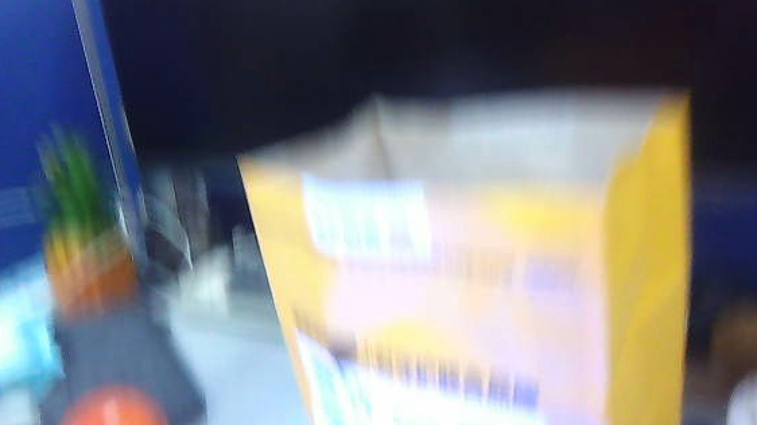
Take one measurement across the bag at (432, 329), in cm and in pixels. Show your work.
Real span ≈ 16.6 cm
Edge pixels: (283, 331), (683, 327)
Apparent span = √((683 − 283)² + (331 − 327)²) = 400 px
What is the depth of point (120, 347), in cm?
63.4
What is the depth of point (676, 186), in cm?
22.2
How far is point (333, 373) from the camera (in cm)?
25.4
